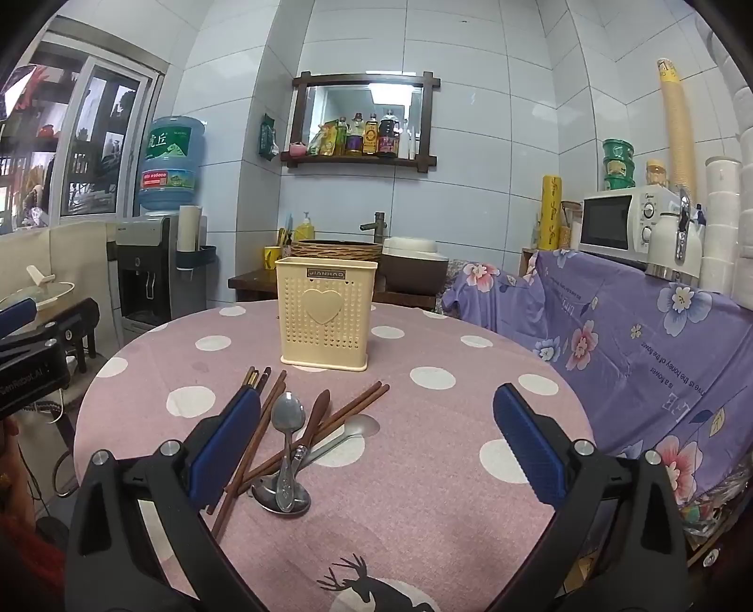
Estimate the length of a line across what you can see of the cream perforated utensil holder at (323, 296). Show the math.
Real size ≈ 13.0 cm
Edge pixels: (279, 308), (369, 316)
Apparent size = √((369 - 279)² + (316 - 308)²) = 90 px
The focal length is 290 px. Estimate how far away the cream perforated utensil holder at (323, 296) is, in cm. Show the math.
Distance from the camera = focal length × real size / apparent size = 290 × 13.0 / 90 = 41.9 cm
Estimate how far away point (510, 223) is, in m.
1.32
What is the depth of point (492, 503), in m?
0.19
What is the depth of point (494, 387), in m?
0.39
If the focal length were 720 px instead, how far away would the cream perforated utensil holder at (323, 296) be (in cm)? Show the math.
Distance from the camera = focal length × real size / apparent size = 720 × 13.0 / 90 = 104.0 cm
